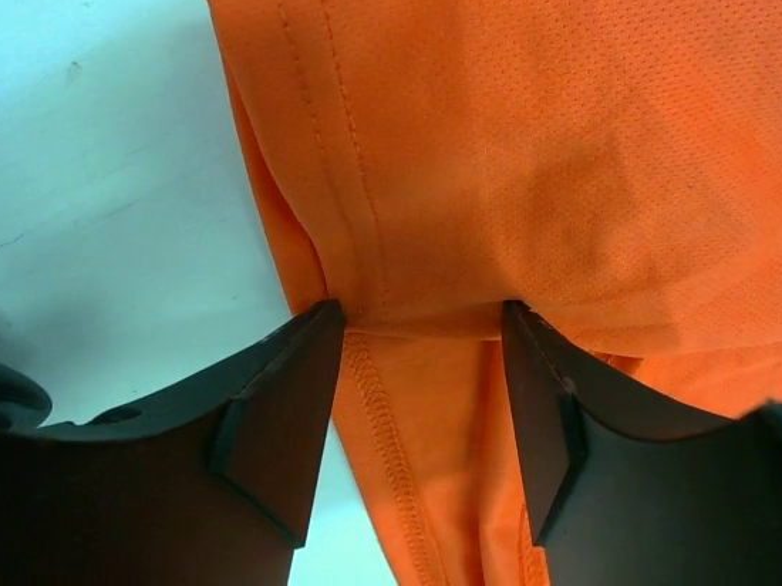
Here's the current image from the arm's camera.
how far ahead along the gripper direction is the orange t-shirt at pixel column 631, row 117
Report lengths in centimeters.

1.8 cm

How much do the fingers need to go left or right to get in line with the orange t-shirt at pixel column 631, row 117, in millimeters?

48 mm to the right

